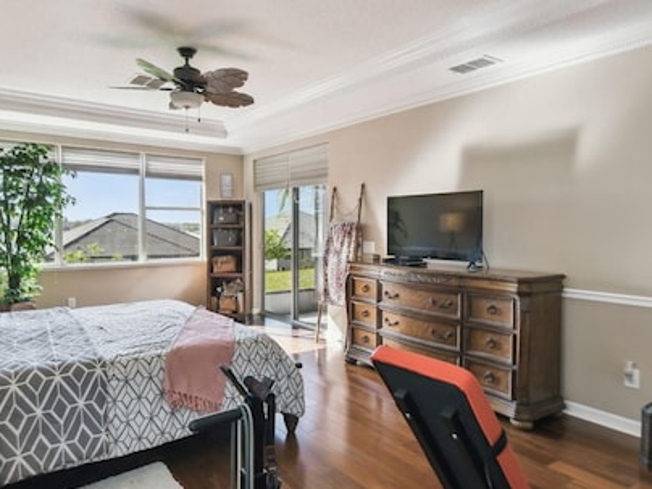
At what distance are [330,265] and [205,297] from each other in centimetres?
243

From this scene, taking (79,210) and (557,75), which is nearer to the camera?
(557,75)

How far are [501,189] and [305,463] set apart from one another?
2616 millimetres

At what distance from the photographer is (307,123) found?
5443 mm

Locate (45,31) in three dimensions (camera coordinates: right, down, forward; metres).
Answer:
(-2.00, -1.52, 2.96)

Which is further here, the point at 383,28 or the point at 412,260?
the point at 412,260

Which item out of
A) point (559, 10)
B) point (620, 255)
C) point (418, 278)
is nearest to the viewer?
point (559, 10)

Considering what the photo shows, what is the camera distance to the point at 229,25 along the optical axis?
3.04 meters

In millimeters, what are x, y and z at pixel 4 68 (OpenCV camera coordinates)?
(-2825, -1545, 3634)

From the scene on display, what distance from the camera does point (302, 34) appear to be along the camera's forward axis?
322cm

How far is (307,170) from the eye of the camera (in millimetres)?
5878

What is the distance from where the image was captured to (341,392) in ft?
12.7

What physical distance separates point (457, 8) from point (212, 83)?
1.77m

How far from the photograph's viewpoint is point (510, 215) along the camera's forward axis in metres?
3.82

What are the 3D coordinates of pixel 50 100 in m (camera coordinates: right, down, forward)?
(-3.01, -1.58, 4.60)

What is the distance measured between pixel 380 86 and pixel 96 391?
3.30 m

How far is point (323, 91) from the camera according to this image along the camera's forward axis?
14.5 feet

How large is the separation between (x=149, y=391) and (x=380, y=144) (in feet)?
11.2

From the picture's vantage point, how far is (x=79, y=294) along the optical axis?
5.61 m

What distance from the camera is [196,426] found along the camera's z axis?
1131mm

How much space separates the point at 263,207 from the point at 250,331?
383 centimetres

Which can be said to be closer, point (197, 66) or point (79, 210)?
point (197, 66)

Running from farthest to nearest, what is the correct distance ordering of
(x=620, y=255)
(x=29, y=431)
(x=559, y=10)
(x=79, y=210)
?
(x=79, y=210)
(x=620, y=255)
(x=559, y=10)
(x=29, y=431)
